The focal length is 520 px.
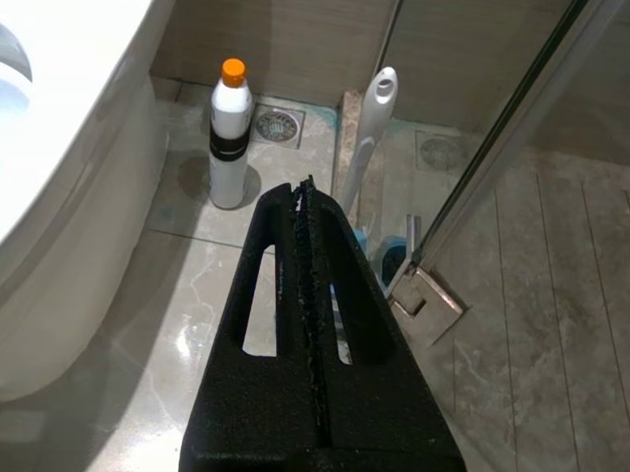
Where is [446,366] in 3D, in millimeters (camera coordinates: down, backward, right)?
(187, -781, 185)

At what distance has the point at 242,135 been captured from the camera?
0.752 m

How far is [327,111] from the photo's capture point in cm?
105.3

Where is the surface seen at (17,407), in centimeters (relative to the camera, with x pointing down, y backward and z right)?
(23.3, -66.4, -40.1)

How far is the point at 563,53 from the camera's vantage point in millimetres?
299

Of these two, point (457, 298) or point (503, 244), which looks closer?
point (457, 298)

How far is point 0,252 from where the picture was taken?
359 mm

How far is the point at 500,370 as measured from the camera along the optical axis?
0.797 meters

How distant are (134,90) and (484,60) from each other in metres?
0.610

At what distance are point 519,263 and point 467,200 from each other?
1.813 feet

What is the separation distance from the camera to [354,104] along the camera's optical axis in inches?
39.68

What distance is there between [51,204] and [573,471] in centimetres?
72.8

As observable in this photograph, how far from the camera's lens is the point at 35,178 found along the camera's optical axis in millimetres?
389

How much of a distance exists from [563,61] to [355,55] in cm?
69.3

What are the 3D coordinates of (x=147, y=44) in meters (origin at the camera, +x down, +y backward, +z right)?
(-0.203, -0.533, -0.177)

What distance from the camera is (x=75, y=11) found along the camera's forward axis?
49.5 cm

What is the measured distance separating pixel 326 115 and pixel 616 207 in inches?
21.73

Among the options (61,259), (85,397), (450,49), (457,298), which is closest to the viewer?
(457,298)

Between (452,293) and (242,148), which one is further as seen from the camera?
(242,148)

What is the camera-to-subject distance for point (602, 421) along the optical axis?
78.5cm

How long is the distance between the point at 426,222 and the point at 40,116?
0.347 meters

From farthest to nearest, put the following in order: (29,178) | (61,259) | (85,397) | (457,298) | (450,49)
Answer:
(450,49) > (85,397) > (61,259) > (457,298) > (29,178)

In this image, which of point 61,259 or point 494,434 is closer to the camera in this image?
point 61,259
